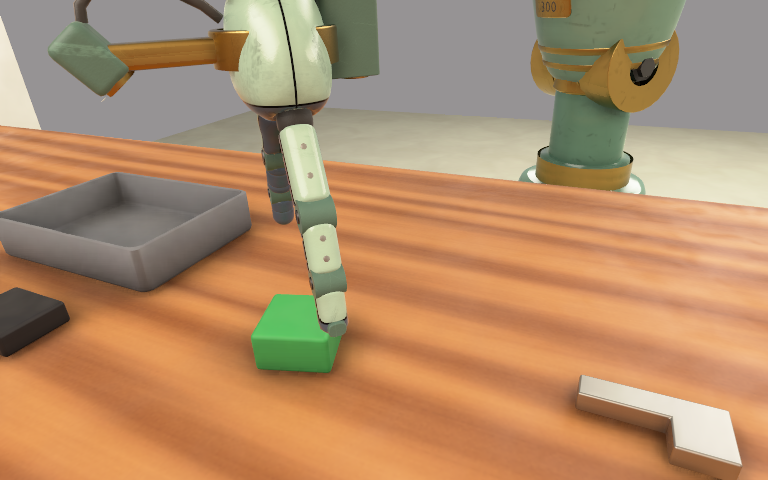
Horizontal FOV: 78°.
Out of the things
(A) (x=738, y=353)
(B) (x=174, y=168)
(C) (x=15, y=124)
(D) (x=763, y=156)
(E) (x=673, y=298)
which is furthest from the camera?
(D) (x=763, y=156)

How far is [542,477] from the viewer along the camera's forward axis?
0.16 meters

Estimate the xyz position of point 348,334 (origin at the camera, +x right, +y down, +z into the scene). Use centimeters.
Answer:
(-1.8, 4.8, 23.8)

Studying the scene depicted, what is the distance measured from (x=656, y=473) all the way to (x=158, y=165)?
510mm

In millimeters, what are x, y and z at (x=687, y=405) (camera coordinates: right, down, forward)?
(114, 62, 178)

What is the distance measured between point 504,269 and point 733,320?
116mm

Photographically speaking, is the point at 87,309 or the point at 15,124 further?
the point at 15,124

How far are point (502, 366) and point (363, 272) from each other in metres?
0.11

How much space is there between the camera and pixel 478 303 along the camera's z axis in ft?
0.85

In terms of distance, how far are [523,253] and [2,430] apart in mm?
279

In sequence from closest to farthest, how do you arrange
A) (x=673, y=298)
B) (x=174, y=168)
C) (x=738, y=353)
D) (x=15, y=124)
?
(x=738, y=353) < (x=673, y=298) < (x=174, y=168) < (x=15, y=124)

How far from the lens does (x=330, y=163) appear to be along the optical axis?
0.50 m

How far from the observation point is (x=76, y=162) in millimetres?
532

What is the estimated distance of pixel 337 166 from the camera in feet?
1.59

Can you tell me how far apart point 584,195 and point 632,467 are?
10.52 inches

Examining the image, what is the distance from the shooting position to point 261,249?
325mm

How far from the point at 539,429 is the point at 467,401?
1.16 inches

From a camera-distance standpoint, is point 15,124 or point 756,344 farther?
point 15,124

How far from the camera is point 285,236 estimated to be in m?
0.34

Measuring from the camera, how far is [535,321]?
0.24 meters

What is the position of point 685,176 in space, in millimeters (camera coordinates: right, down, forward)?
(1765, -372, 2773)

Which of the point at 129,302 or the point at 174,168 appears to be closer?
the point at 129,302

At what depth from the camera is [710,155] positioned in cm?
311.0
